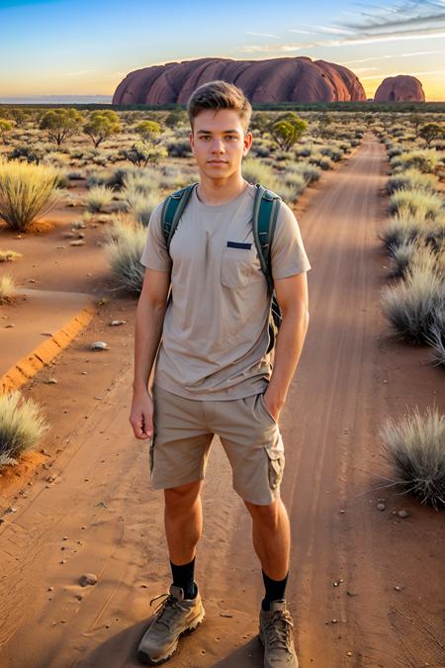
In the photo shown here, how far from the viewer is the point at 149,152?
22.5 meters

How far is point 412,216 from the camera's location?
12.6 metres

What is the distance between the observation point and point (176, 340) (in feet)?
7.89

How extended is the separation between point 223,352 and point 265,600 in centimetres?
122

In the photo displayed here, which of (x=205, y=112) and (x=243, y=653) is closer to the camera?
(x=205, y=112)

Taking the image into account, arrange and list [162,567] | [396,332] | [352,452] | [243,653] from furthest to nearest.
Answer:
[396,332], [352,452], [162,567], [243,653]

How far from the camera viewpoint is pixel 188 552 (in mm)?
2805

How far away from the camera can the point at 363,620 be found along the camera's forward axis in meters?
3.02

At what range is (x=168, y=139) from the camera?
34031mm

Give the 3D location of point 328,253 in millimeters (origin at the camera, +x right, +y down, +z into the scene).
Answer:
(1908, -1438, 10734)

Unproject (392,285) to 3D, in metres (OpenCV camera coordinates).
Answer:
(2.55, -0.73, 9.00)

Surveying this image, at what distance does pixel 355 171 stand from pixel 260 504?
2434cm

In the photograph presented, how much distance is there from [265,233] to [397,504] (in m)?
2.56

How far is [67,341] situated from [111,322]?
31.7 inches

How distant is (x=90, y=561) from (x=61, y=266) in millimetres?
6909

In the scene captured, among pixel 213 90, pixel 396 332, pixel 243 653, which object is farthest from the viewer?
pixel 396 332

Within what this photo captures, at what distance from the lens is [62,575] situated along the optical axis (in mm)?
3326

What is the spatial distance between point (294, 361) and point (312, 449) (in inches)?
98.5

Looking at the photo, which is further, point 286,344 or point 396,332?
point 396,332

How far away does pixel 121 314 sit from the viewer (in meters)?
7.82

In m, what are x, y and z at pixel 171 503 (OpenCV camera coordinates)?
(-0.23, 0.75, 2.66)

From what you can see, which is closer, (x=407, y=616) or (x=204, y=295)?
(x=204, y=295)

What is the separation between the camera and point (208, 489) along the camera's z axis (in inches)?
166
